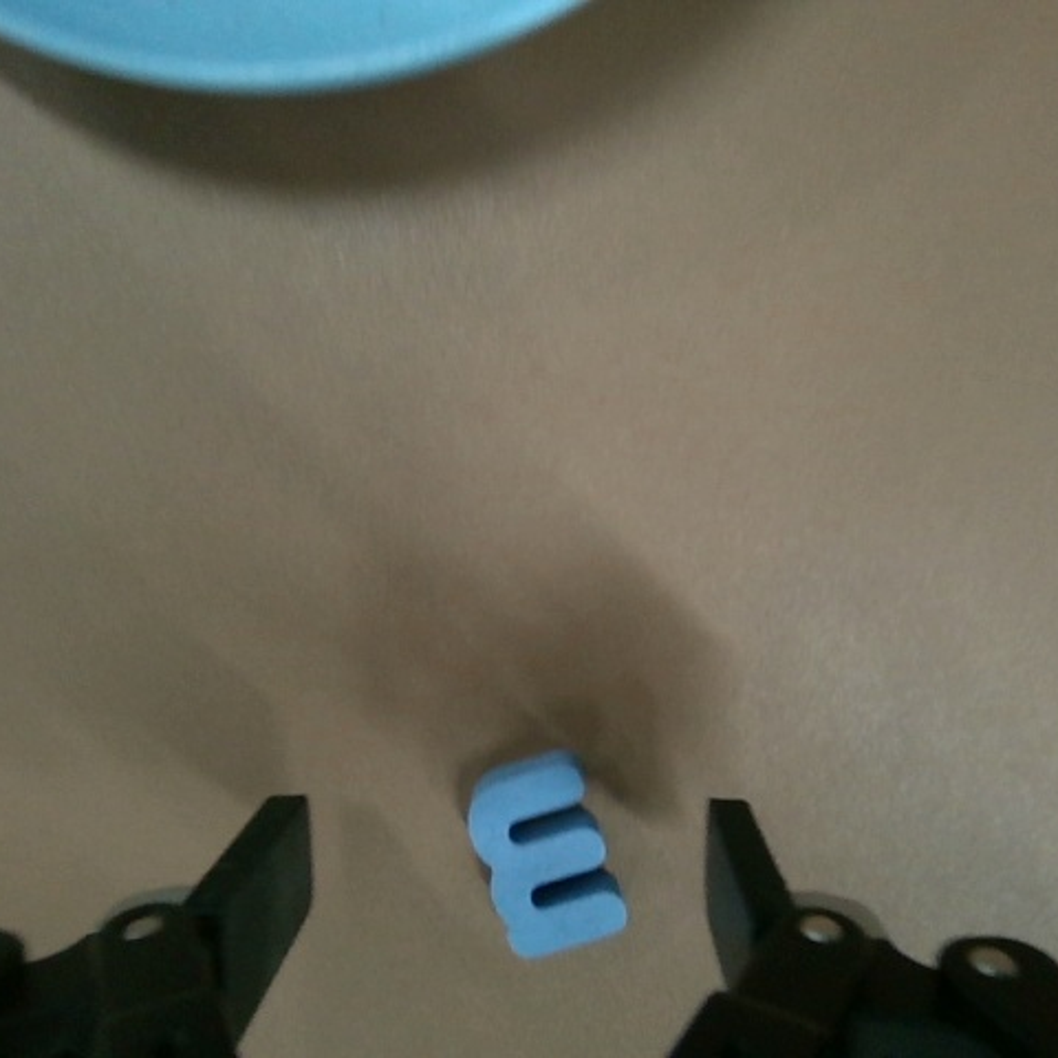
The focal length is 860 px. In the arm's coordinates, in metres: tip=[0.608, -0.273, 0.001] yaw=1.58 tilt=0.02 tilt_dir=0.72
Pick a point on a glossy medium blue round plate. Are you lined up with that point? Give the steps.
Glossy medium blue round plate: pixel (208, 45)
Going straight down, the gripper lands at: (506, 861)
Error right in the picture: about -0.042 m
Error up in the picture: about 0.141 m
Picture right, in the arm's axes = (cos(yaw), sin(yaw)) = (cos(1.58), sin(1.58)) = (-0.009, 1.000)
Picture up, in the arm's axes = (-sin(yaw), cos(yaw)) = (-1.000, -0.009)
Move = error right * picture right + error up * picture up = -0.042 * (-0.009, 1.000) + 0.141 * (-1.000, -0.009) = (-0.141, -0.043) m
New position = tip + move = (0.608, -0.273) + (-0.141, -0.043) = (0.467, -0.316) m
Length of the move = sqrt((-0.141)^2 + (-0.043)^2) = 0.147 m
Lined up (within 0.02 m)? 0.147 >= 0.02, so no
